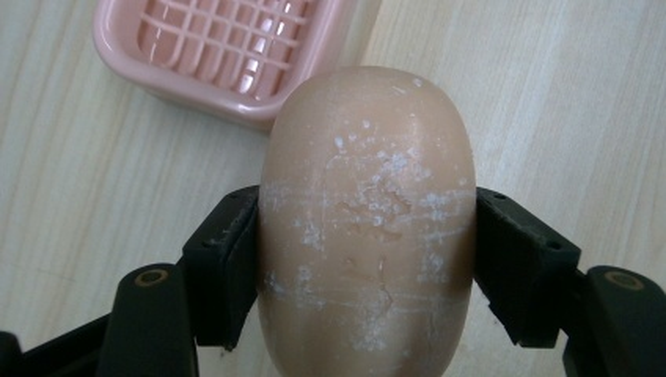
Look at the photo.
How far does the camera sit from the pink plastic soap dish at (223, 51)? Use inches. It's about 4.6 in away.
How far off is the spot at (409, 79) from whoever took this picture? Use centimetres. Approximately 8.2 cm.
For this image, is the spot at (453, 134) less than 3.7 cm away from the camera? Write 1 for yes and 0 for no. 0
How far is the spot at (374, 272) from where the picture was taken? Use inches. Close to 2.9 in.
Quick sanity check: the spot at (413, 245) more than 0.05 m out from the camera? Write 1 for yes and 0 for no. 1
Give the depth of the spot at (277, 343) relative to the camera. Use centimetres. Depth: 8.1 cm.
